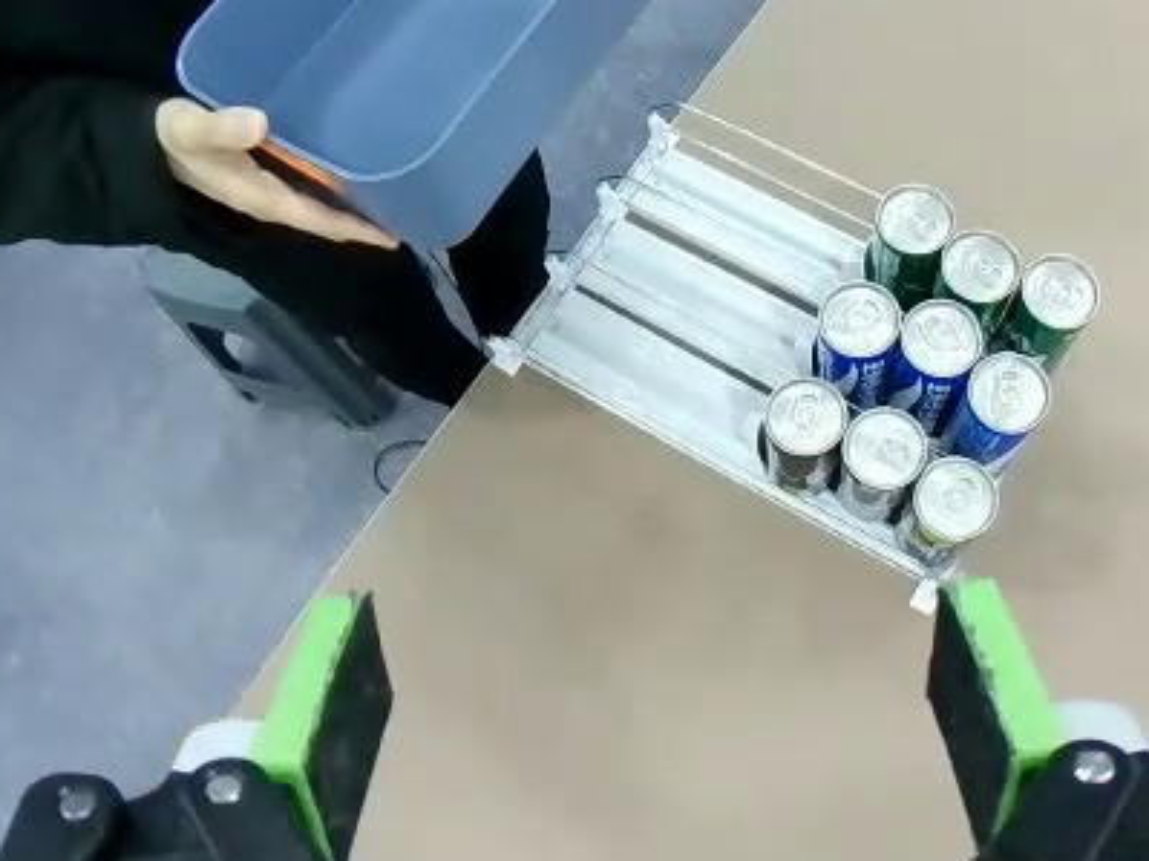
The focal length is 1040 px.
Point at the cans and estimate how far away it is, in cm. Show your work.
Location: (931, 378)
Edges: (899, 348), (967, 380)
Size in pixels = √((967 - 899)² + (380 - 348)²) = 75 px
Physical size ≈ 4.7 cm
Distance = focal length × physical size / size in pixels = 1040 × 4.7 / 75 = 65.2 cm
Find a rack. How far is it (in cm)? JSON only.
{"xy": [672, 257], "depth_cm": 82.0}
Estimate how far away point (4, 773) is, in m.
1.522
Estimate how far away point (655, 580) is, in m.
0.723
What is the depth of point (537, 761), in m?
0.677
